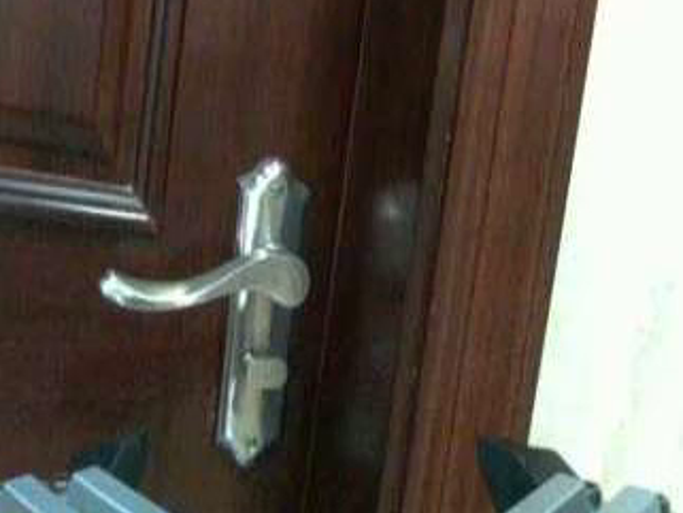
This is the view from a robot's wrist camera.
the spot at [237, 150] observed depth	41.4 cm
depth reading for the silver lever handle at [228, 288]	37.5 cm
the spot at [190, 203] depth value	40.8 cm
